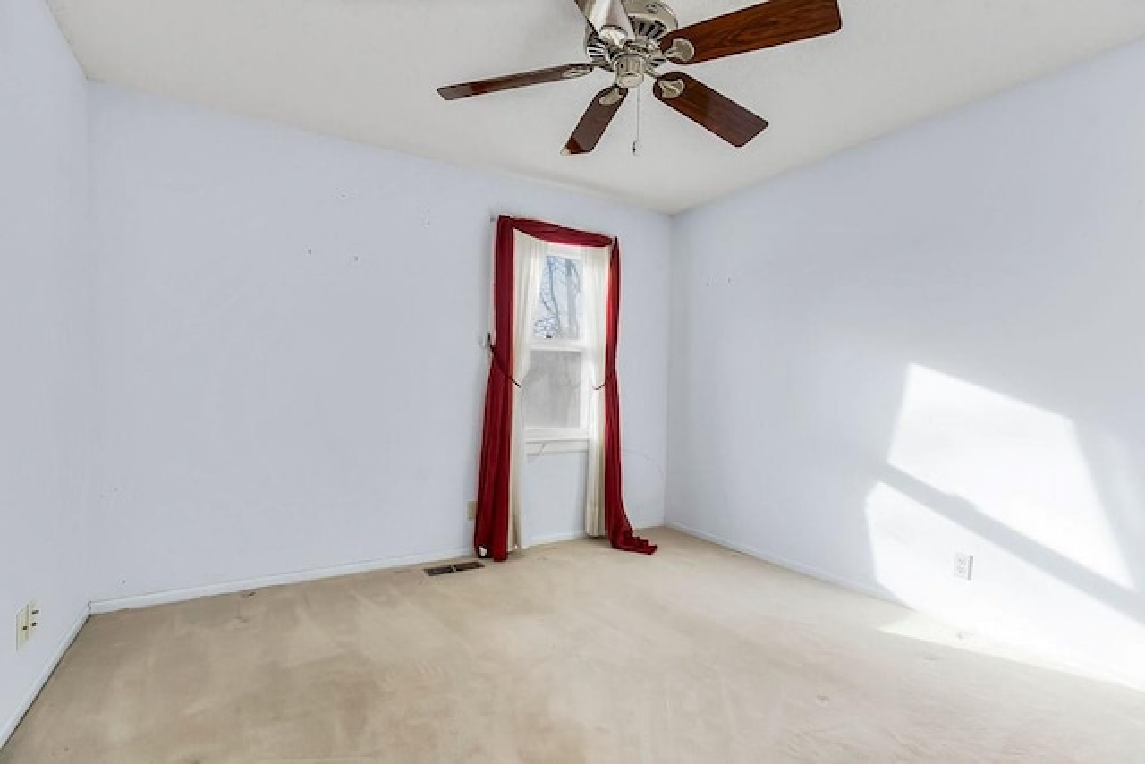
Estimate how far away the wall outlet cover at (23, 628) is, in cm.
175.9
